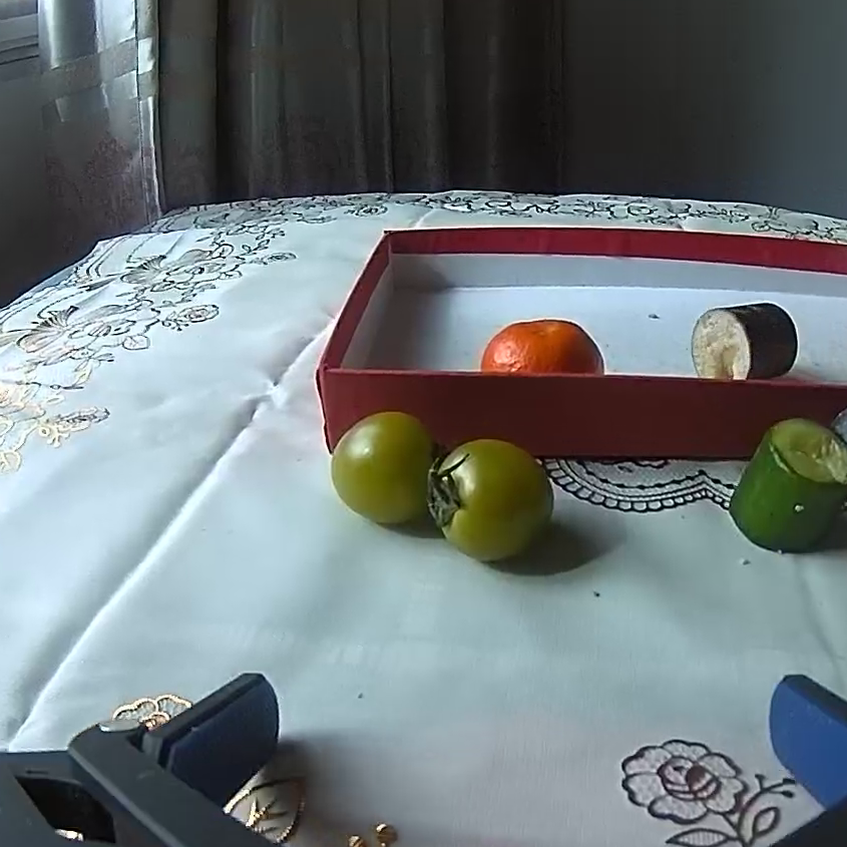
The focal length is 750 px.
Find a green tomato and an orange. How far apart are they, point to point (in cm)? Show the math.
Green tomato: at (487, 486), depth ≈ 20.0 cm
Orange: at (526, 346), depth ≈ 25.7 cm
Gap across the image ≈ 5.1 cm
Depth gap = 25.7 − 20.0 = 5.7 cm
Distance = √(gap across the image² + depth gap²) = √(5.1² + 5.7²) = 7.6 cm
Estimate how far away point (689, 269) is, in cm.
40.1
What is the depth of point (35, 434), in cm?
27.3
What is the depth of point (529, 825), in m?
0.140
